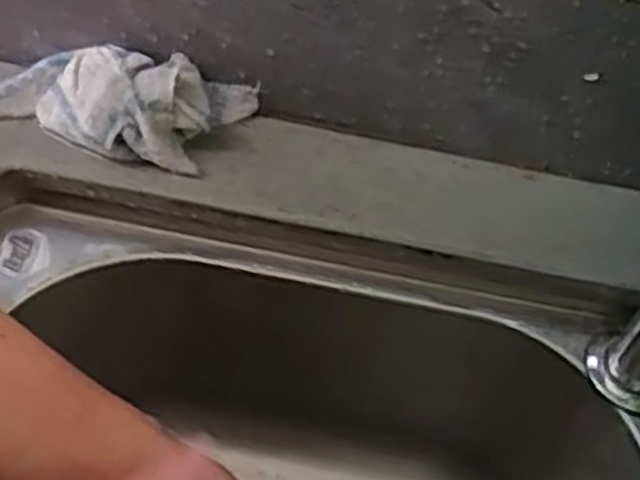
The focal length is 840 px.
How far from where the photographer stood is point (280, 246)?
1.422 feet

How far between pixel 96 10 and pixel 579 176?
0.26m

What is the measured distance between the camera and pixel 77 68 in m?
0.42

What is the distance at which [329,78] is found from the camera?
426 mm

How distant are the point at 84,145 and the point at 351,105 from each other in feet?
0.45

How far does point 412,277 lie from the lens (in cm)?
43.6

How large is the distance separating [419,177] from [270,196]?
0.08 m

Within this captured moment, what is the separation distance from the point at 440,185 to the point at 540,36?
0.09 metres

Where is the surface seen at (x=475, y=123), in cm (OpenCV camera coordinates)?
(8.0, -6.0, 43.4)

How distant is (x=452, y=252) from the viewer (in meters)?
0.41

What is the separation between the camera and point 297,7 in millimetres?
392

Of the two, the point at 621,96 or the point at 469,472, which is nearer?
the point at 621,96

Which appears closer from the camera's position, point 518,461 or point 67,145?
point 67,145

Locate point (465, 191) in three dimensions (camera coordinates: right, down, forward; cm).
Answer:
(7.5, -2.5, 43.8)

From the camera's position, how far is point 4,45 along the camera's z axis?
0.44 meters

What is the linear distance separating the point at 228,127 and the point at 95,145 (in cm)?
7.2

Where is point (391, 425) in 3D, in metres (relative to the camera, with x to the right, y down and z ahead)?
(0.046, 0.119, 0.534)

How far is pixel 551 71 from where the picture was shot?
1.303 ft

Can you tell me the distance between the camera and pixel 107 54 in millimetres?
418

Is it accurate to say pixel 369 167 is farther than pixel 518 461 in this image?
No

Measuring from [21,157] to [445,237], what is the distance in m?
0.22
